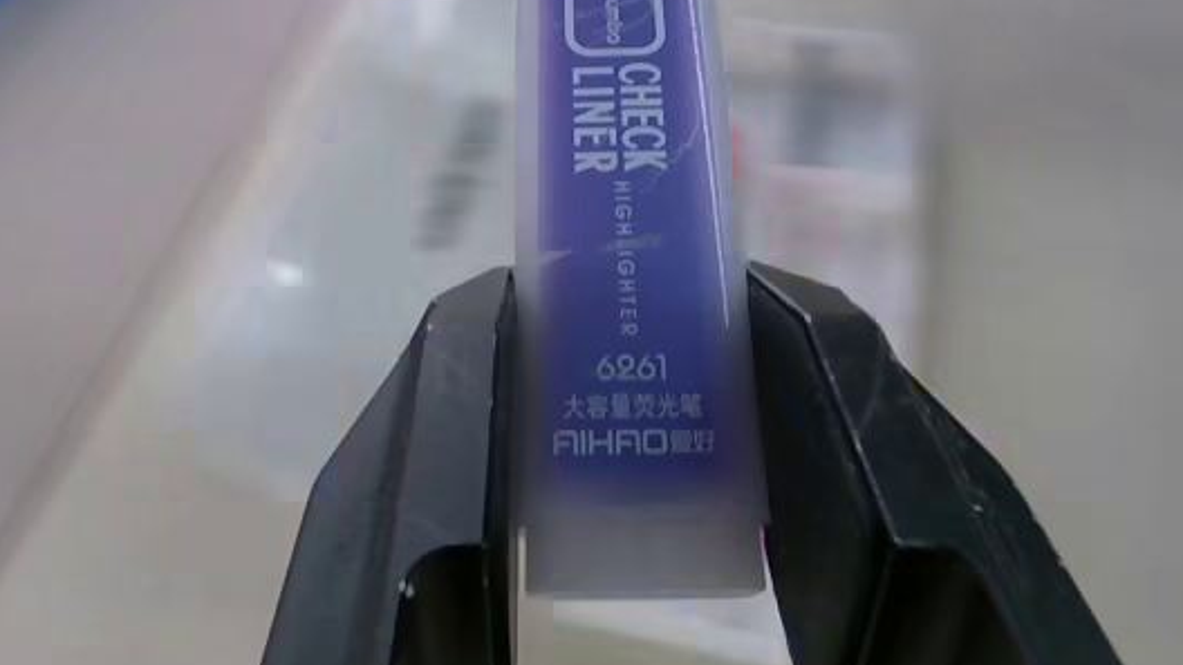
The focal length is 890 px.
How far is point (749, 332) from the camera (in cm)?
8.6
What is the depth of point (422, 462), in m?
0.07
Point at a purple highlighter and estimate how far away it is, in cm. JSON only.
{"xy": [639, 442], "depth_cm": 8.1}
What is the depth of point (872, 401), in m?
0.07
